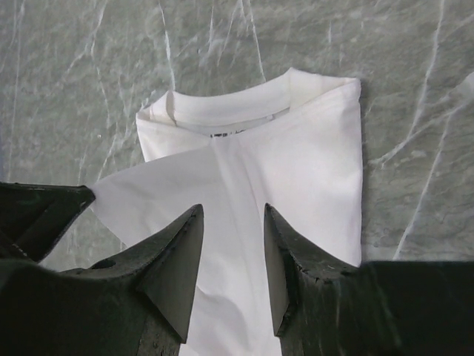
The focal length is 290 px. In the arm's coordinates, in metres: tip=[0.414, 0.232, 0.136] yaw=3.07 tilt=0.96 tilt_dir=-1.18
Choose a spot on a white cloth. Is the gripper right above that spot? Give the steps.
White cloth: pixel (293, 159)
Going straight down, the gripper lands at: (313, 191)
Gap right in the image ≈ -0.017 m
Gap up in the image ≈ 0.027 m
Image right, in the arm's axes = (cos(yaw), sin(yaw)) = (cos(3.07), sin(3.07)) = (-0.997, 0.072)
Image up, in the arm's axes = (-sin(yaw), cos(yaw)) = (-0.072, -0.997)
Move = gap right · image right + gap up · image up = -0.017 · (-0.997, 0.072) + 0.027 · (-0.072, -0.997) = (0.015, -0.028) m
Goal = tip + move = (0.414, 0.232) + (0.015, -0.028) = (0.429, 0.204) m
Length of the move = √(0.015² + (-0.028)²) = 0.032 m
Lined up (within 0.02 m)? 0.032 ≥ 0.02, so no
